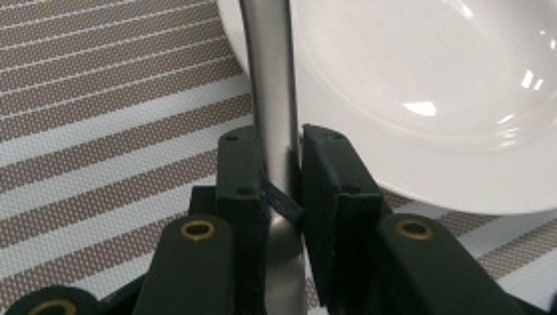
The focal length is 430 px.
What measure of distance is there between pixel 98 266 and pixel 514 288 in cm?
17.7

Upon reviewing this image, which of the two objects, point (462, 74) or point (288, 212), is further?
point (462, 74)

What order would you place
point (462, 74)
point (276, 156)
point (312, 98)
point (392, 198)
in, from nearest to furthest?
point (276, 156) < point (312, 98) < point (392, 198) < point (462, 74)

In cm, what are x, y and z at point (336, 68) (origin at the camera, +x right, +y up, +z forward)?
(2.8, 4.5, 22.2)

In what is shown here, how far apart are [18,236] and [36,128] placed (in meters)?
0.049

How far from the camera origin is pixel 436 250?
7.1cm

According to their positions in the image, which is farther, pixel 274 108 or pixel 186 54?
pixel 186 54

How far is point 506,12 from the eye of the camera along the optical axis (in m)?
0.258

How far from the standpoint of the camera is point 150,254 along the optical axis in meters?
0.170

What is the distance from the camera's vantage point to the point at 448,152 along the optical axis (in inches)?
7.77

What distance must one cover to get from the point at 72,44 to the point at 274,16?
5.51 inches

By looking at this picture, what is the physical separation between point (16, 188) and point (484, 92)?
23.2 centimetres

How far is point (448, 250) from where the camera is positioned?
2.81 inches

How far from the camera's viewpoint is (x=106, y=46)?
20.8 centimetres

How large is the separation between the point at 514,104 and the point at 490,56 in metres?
0.035

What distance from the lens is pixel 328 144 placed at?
97mm

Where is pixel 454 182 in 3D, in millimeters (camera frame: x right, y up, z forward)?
(69, -10, 179)

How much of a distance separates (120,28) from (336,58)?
0.366ft

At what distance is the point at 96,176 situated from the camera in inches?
7.03

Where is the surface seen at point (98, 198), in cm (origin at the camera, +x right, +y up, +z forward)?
(-7.5, -1.7, 17.5)

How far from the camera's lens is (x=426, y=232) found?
0.252ft

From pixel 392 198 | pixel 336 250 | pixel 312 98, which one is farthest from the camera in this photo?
pixel 392 198

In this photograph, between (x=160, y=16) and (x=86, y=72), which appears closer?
(x=86, y=72)
